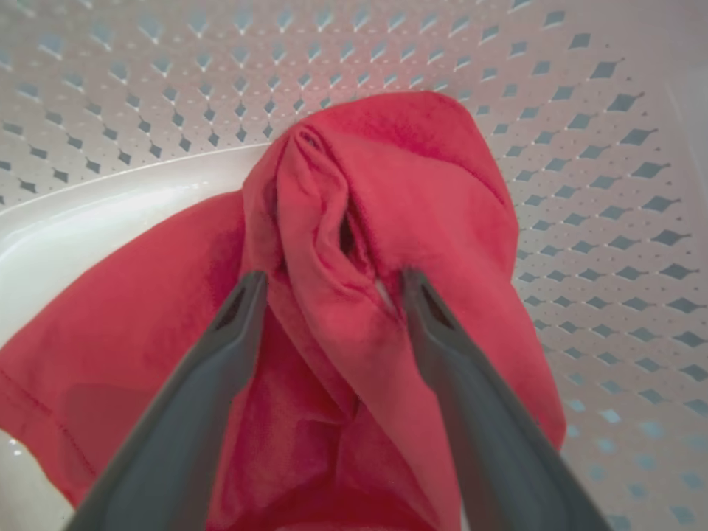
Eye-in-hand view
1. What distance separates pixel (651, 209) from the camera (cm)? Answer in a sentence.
Pixel (651, 209) is at a depth of 12.2 cm.
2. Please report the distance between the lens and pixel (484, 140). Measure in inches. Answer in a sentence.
The distance from the camera to pixel (484, 140) is 5.9 in.
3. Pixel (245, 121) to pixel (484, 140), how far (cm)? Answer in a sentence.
Pixel (245, 121) and pixel (484, 140) are 10.1 cm apart.
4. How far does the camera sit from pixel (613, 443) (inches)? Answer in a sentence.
The range from the camera to pixel (613, 443) is 5.7 in.
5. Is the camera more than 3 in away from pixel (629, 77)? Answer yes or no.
Yes
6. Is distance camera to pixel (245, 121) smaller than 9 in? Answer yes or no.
Yes
